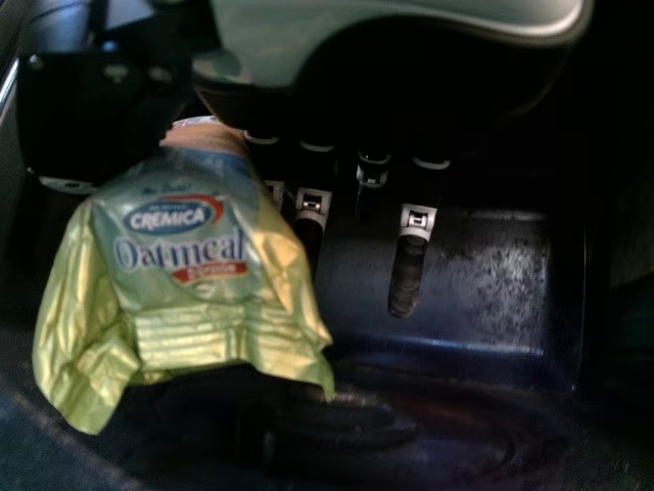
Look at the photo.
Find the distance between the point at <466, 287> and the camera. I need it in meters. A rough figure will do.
About 0.33 meters.
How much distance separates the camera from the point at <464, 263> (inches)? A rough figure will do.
About 13 inches.
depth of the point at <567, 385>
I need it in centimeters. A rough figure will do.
About 27 centimeters.
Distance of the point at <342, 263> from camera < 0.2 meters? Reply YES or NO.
NO.
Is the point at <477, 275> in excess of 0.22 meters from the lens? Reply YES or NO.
YES.
